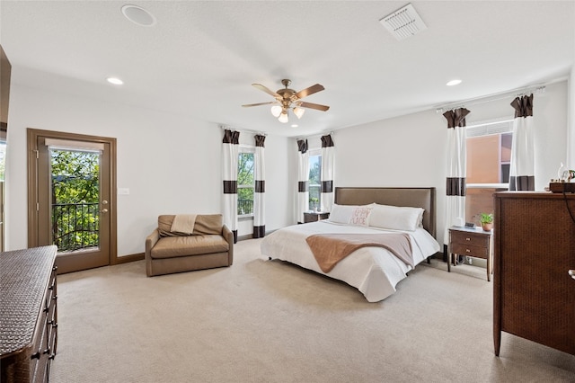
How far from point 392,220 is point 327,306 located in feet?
6.71

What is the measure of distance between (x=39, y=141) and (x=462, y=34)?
5.10 meters

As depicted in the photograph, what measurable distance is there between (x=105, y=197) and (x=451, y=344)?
4.74 meters

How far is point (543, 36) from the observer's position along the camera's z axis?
212 centimetres

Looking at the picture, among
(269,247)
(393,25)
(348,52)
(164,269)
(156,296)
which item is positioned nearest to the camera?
(393,25)

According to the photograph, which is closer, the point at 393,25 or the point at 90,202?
the point at 393,25

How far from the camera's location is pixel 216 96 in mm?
3566

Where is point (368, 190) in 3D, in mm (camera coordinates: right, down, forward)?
(1651, -27, 4957)

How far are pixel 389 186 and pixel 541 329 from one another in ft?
10.7

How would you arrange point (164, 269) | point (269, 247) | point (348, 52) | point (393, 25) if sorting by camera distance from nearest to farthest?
point (393, 25), point (348, 52), point (164, 269), point (269, 247)

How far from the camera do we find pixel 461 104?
378 cm

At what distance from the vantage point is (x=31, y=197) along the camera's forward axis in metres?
3.27

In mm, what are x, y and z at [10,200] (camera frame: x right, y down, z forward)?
(-3557, 110, 3133)

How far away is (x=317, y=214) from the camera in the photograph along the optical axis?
18.2ft

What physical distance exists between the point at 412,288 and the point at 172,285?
3.02 meters

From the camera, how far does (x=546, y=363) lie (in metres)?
1.76

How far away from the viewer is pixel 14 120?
10.4 feet

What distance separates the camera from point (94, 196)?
3789 mm

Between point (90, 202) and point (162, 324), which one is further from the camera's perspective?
point (90, 202)

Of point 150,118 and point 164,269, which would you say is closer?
point 164,269

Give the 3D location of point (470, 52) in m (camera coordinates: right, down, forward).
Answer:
(1.78, -1.35, 2.38)

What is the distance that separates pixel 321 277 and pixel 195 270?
6.06 ft

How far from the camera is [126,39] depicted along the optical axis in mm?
2186
